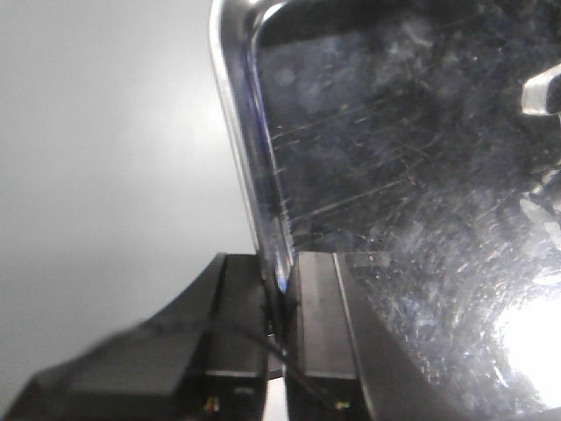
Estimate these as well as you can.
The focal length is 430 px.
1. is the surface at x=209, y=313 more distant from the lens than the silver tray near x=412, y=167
No
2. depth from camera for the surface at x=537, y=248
17.3 cm
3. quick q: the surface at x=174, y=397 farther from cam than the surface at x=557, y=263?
No
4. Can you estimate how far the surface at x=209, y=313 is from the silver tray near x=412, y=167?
11.1 cm
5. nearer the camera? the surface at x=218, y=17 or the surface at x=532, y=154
The surface at x=218, y=17
